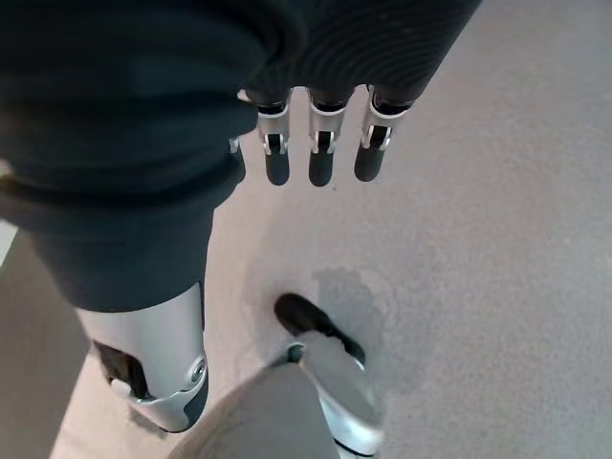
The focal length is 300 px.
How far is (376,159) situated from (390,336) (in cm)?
46.2

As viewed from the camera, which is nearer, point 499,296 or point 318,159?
point 318,159

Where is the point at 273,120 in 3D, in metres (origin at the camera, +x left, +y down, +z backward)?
(0.009, -0.063, -0.154)

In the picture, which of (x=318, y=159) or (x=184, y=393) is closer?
(x=184, y=393)

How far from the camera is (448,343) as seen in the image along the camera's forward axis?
544mm

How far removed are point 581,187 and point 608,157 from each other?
84 millimetres

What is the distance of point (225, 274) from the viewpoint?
2.109 feet

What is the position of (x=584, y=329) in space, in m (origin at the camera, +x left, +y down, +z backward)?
(-0.501, 0.147, -0.511)

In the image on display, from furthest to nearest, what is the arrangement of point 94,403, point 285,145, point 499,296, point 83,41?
point 94,403
point 499,296
point 285,145
point 83,41

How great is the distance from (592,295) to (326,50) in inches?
27.29

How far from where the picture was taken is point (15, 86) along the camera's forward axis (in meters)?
0.046

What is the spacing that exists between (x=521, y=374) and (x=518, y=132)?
457mm

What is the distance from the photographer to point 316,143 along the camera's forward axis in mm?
178

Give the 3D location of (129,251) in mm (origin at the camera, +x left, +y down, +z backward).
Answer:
(35, 2, -65)

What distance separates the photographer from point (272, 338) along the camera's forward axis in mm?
604

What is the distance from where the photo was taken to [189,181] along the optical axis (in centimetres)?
6.5

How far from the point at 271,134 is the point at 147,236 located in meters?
0.117

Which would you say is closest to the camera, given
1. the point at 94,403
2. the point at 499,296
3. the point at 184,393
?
the point at 184,393

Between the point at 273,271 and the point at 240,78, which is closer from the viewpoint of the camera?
the point at 240,78

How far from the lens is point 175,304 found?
81 millimetres

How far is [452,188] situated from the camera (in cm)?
60.1

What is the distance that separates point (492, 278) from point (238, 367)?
1.677 ft

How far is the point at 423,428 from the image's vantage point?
523mm
